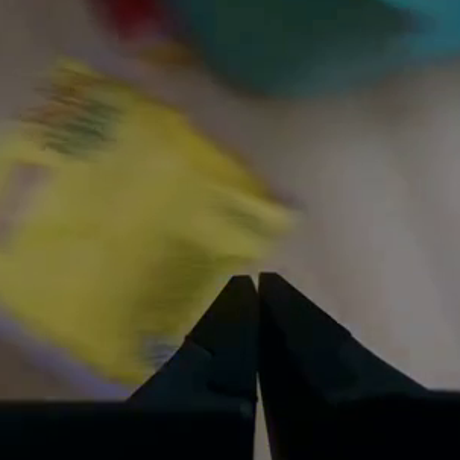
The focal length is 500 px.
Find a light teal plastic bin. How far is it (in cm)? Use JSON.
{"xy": [263, 38], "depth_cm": 12.6}
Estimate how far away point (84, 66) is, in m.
0.14
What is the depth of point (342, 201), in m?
0.15
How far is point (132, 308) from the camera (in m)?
0.13
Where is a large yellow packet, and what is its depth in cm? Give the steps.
Position in the image: (102, 220)
Edges: (19, 326), (189, 125)
Apparent size = √((189 - 19)² + (326 - 125)²) = 263 px
Physical size ≈ 6.9 cm
Depth = focal length × physical size / apparent size = 500 × 6.9 / 263 = 13.1 cm
